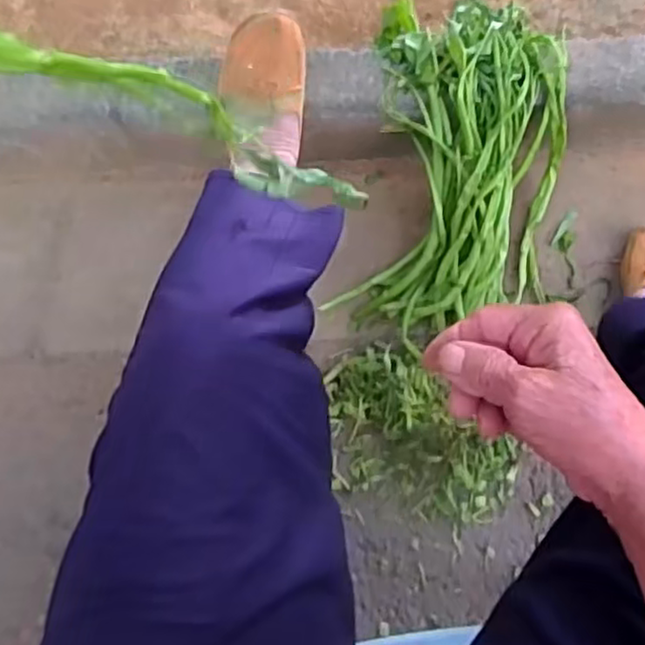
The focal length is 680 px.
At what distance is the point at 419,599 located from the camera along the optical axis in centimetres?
79.4

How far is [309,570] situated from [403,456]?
34.9cm

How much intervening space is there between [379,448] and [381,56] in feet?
1.54

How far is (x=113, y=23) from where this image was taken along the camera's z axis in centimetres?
97.3

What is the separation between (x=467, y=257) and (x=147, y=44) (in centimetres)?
53.8

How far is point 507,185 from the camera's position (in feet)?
2.57

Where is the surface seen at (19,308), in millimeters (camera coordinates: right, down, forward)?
(-372, -34, 994)

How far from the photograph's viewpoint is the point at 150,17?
0.97 meters

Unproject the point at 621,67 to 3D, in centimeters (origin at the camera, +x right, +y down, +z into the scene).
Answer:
(36.1, -30.6, 73.5)

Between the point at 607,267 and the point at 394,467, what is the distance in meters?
0.35

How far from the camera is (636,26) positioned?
2.656 ft

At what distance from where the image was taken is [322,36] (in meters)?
0.90

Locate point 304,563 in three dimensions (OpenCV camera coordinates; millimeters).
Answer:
(-4, 151, 502)

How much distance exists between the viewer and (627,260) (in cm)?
78.7

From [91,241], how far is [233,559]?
24.35 inches

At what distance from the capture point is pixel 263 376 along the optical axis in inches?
21.41

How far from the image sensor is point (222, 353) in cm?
52.9
